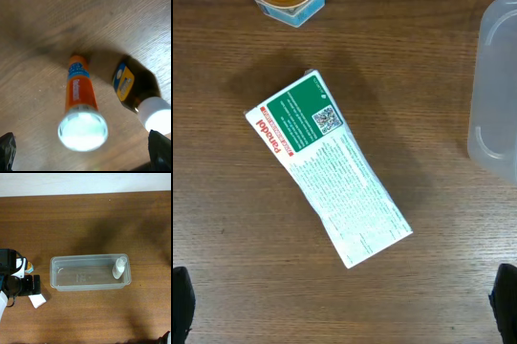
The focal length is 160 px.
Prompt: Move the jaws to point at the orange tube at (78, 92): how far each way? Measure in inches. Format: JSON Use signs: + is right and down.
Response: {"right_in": 0.1, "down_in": -0.5}

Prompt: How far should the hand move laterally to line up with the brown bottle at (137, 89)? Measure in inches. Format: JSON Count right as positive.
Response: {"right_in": 2.5}

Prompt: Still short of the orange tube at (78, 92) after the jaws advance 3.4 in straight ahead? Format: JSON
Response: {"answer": false}

